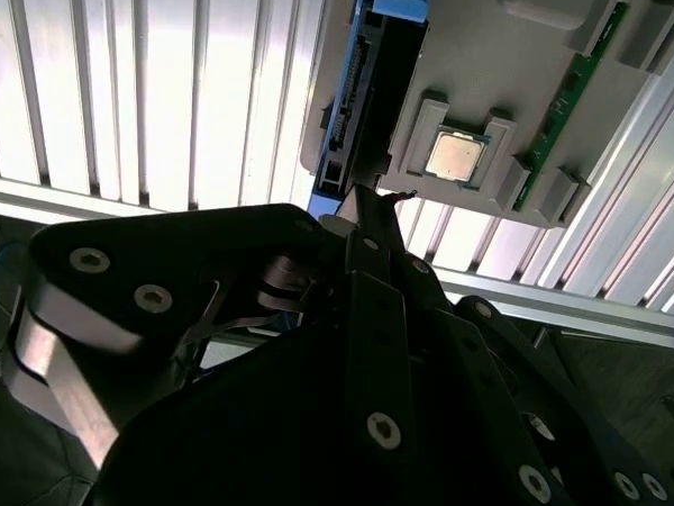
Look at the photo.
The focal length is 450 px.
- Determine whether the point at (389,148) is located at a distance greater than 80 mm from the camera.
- yes
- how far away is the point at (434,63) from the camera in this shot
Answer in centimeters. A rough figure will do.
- 28 cm
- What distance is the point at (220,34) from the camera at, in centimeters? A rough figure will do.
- 28 cm
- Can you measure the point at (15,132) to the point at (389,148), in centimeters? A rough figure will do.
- 31 cm
